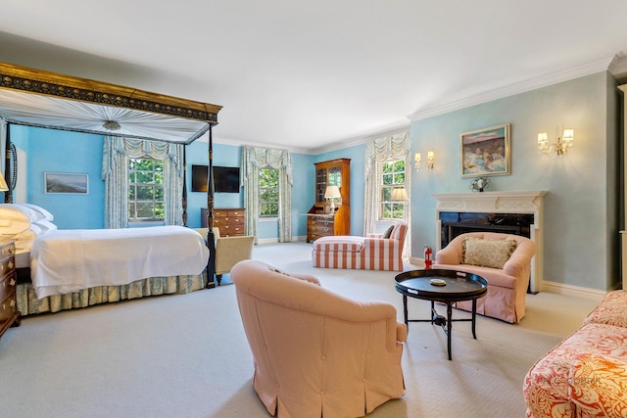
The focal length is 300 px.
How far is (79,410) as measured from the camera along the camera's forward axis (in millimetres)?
1703

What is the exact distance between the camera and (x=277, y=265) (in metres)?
5.74

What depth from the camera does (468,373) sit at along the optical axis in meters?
2.07

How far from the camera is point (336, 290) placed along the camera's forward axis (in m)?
4.13

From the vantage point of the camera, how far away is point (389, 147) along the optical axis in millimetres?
6816

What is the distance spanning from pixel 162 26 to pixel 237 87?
1.55 metres

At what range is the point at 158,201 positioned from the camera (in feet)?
23.2

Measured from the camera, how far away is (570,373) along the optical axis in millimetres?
1020

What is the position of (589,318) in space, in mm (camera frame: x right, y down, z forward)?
(1759, 700, 1910)

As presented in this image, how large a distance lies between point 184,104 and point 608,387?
14.0 feet

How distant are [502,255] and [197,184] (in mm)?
6569

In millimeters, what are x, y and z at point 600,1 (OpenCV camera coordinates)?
(2415, -1750, 2523)

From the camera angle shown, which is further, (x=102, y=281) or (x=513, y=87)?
(x=513, y=87)

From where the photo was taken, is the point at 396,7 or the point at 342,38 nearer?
the point at 396,7

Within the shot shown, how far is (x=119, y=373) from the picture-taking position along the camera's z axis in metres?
2.08

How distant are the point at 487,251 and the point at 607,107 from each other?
2.34 m

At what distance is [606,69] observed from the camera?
3570 millimetres

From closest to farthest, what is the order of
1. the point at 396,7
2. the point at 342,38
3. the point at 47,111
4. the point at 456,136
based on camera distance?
1. the point at 396,7
2. the point at 342,38
3. the point at 47,111
4. the point at 456,136

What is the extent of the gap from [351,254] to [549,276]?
2.85 metres

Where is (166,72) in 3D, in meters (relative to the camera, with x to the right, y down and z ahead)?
(-1.88, -1.74, 3.82)

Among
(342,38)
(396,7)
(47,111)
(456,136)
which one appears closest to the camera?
(396,7)

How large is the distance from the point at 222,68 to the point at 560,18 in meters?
3.52

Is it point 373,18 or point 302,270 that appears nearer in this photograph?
point 373,18
